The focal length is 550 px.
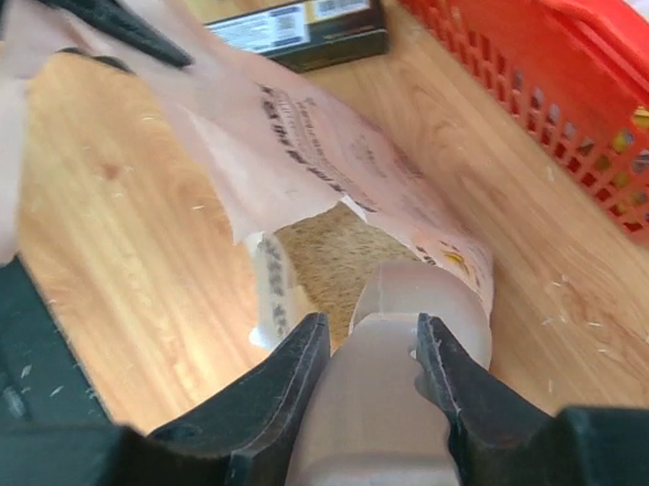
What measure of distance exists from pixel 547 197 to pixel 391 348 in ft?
1.100

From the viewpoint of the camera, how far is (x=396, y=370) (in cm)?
11.2

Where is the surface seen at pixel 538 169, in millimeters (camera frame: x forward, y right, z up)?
(422, 169, 58)

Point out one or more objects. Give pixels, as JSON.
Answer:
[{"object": "clear plastic scoop", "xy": [415, 298]}, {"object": "bag", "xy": [305, 151]}]

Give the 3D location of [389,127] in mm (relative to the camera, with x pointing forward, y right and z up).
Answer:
(459, 56, 96)

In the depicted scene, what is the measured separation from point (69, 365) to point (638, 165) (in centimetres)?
46.7

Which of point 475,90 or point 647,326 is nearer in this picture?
point 647,326

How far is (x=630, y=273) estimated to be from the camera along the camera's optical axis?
0.389 m

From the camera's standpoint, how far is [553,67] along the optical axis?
0.278 meters

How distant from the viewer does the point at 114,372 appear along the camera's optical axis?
18.97 inches

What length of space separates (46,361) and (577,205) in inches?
18.39

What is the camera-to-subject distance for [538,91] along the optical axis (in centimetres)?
33.1

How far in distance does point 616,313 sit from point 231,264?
30.8cm

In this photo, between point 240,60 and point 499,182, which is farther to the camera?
point 499,182

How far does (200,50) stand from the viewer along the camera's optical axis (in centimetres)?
22.5

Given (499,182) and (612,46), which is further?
(499,182)

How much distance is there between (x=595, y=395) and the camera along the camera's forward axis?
37.9 cm

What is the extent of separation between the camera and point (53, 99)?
55.5 cm
